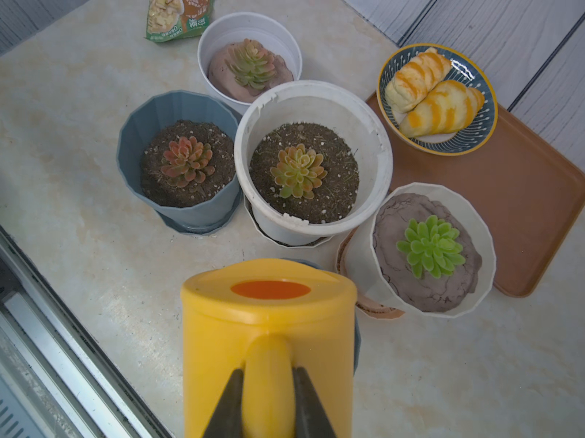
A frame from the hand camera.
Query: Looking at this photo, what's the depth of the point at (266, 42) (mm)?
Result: about 349 millimeters
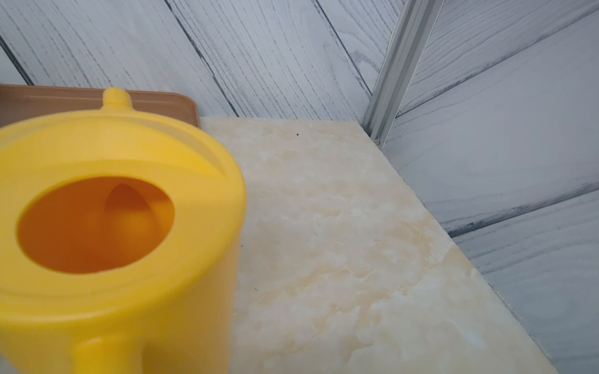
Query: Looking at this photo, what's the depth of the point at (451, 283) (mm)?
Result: about 256 millimeters
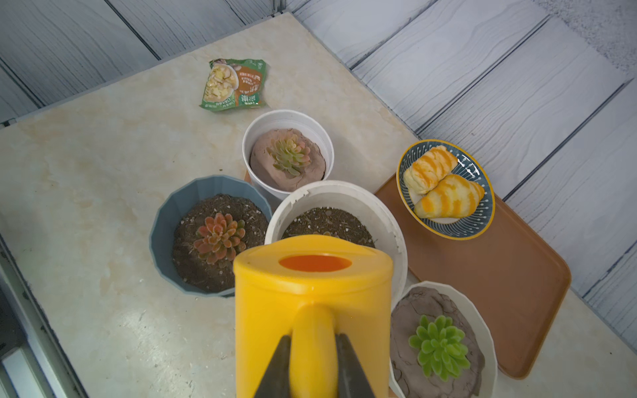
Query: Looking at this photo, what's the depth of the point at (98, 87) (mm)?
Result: about 450 millimeters
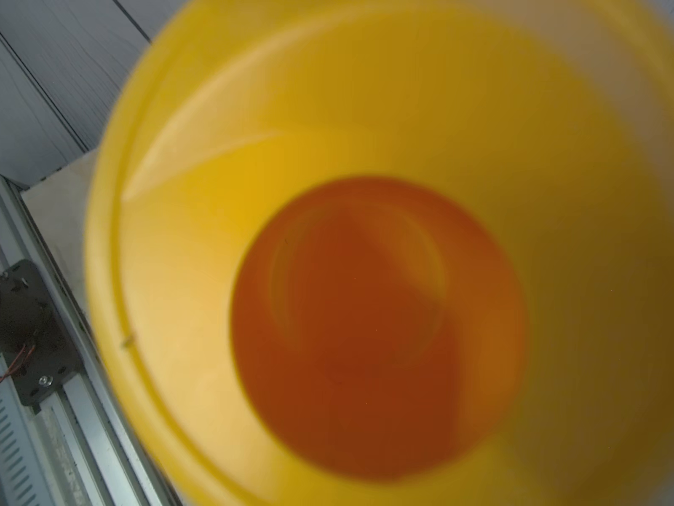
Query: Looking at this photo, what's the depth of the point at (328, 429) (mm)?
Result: about 66 millimeters
